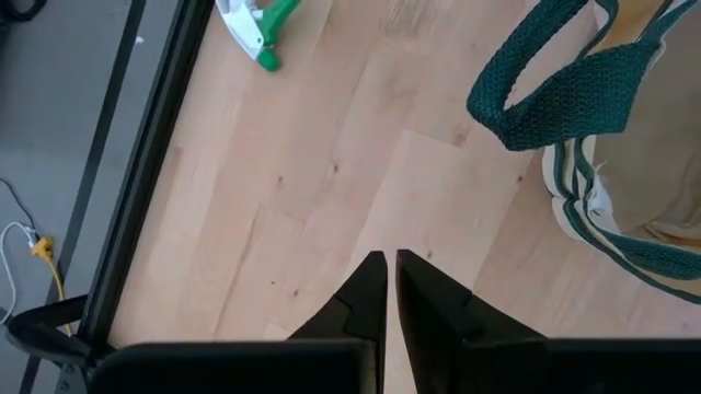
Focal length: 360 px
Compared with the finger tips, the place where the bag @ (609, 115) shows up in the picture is higher.
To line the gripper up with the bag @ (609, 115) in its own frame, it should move 6.4 centimetres right and 4.4 centimetres up.
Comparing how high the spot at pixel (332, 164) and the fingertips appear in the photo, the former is higher.
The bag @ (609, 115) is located 7.8 centimetres from the end effector's fingertips.
